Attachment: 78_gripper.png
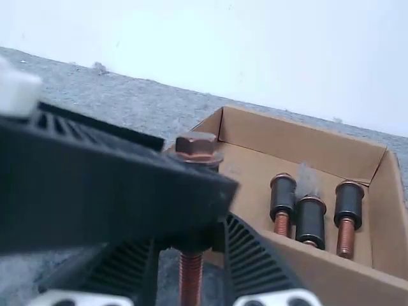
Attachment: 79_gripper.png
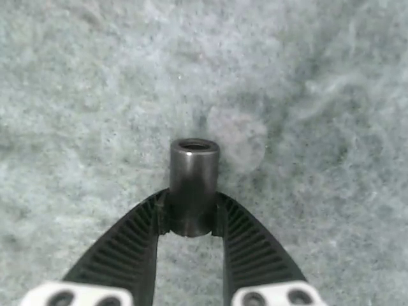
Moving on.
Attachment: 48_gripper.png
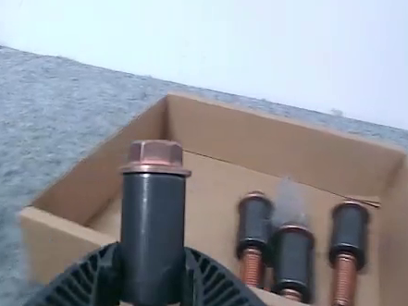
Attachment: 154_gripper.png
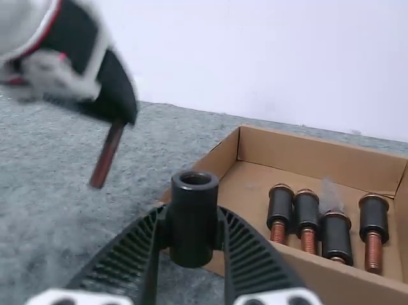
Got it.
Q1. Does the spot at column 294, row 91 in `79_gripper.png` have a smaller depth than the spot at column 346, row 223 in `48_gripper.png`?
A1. Yes.

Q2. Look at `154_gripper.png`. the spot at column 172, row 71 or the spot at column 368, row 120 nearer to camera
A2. The spot at column 368, row 120.

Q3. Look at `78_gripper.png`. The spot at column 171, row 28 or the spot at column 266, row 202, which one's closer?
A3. The spot at column 266, row 202.

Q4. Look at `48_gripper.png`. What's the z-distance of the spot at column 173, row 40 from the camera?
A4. 428 mm.

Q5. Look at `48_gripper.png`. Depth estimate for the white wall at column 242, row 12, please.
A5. 398 mm.

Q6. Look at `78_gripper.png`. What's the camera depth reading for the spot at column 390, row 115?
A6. 373 mm.

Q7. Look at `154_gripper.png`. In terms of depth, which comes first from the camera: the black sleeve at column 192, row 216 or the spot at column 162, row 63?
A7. The black sleeve at column 192, row 216.

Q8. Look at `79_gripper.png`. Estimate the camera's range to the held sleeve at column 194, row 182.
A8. 110 mm.

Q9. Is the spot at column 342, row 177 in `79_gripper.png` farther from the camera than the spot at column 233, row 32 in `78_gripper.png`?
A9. No.

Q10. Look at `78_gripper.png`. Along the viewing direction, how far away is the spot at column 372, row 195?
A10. 237 mm.

